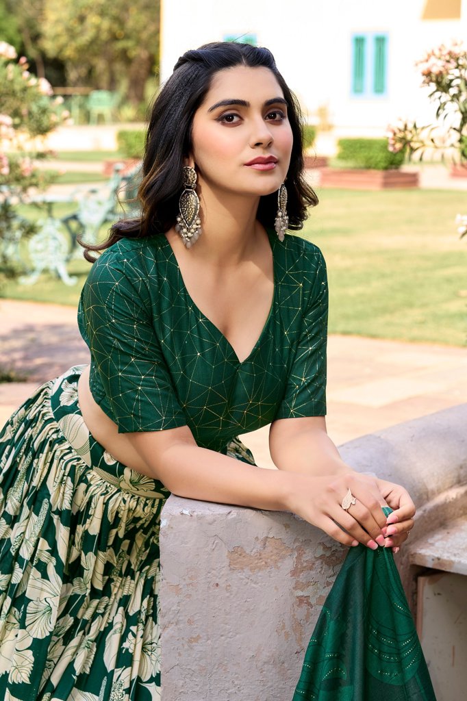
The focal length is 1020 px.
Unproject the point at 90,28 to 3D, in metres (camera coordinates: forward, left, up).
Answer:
(36.59, 5.16, 11.59)

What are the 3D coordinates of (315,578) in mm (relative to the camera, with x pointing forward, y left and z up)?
(1990, -160, -445)

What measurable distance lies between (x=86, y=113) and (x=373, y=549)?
3567 cm

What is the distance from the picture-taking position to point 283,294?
88.3 inches

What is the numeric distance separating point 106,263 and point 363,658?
92 cm

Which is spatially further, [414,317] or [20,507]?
[414,317]

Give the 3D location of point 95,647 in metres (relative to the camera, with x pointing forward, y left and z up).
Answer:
(2.16, 0.29, -0.63)

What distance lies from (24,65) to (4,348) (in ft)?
6.72

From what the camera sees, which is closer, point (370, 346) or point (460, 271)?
point (370, 346)

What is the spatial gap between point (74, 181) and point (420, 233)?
28.7 ft

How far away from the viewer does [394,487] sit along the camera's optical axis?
6.42 feet

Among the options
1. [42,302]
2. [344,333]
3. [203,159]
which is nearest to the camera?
[203,159]

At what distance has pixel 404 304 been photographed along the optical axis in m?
9.05

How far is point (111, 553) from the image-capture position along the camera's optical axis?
2270 millimetres

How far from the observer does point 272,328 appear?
2.20 m

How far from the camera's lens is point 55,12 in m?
36.8

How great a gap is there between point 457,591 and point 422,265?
8750 millimetres

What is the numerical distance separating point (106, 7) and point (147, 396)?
36.6 meters

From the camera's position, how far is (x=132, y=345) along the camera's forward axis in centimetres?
202

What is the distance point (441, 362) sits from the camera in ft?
22.7

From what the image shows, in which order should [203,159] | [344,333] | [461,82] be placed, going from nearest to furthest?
[203,159] → [461,82] → [344,333]

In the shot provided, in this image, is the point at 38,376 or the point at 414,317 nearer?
the point at 38,376

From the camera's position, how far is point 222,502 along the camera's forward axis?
6.39 feet
